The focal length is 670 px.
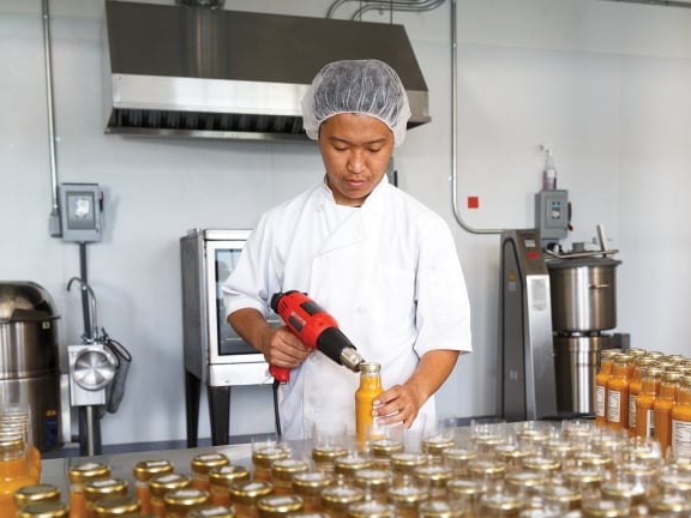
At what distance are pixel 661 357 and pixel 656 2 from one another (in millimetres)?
3549

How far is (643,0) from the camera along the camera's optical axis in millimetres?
4206

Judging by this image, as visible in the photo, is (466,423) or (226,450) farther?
(466,423)

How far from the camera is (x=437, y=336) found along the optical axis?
61.7 inches

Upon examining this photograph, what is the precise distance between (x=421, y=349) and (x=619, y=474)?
77 cm

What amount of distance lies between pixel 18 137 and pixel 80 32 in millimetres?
592

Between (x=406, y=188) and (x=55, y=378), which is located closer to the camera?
(x=55, y=378)

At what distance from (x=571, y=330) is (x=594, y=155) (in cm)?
122

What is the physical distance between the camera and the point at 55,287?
10.8 ft

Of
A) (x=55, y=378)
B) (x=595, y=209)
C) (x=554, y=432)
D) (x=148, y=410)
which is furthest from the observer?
(x=595, y=209)

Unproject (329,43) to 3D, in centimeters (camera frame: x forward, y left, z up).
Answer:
(320, 8, 102)

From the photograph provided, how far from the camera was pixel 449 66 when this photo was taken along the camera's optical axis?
388cm

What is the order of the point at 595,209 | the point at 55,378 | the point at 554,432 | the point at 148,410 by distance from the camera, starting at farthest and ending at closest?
the point at 595,209, the point at 148,410, the point at 55,378, the point at 554,432

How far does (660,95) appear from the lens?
14.0 feet

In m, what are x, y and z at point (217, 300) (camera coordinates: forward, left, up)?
(2.96, 0.56, -0.18)

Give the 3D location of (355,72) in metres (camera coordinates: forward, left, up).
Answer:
(1.59, -0.02, 0.44)

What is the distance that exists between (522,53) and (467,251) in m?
1.22

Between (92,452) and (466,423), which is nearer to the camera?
(92,452)

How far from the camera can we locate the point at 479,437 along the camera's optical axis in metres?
1.03

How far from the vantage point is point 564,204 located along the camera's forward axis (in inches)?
158

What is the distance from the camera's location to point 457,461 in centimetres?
91

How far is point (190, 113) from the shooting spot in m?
3.11

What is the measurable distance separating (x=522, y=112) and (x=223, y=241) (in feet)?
6.82
